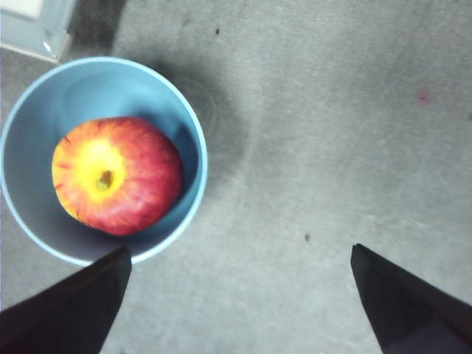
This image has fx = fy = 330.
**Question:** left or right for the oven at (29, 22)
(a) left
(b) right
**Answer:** (a)

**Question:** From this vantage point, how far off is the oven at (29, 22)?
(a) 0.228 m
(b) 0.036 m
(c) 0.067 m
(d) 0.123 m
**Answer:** (a)

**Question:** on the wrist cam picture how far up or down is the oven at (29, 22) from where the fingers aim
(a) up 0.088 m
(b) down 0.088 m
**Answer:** (a)

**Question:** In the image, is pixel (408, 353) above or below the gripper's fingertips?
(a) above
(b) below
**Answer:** (b)

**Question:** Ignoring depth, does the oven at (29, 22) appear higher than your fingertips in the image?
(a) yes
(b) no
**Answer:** (a)

